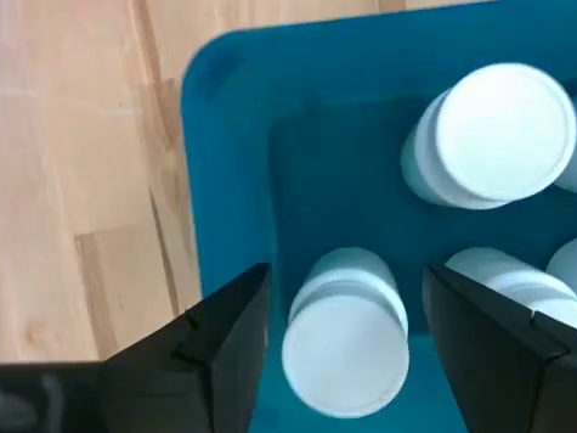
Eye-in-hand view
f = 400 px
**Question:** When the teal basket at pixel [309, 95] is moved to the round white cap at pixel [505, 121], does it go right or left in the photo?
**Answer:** right

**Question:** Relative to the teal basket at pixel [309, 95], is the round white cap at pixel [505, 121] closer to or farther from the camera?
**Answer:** closer

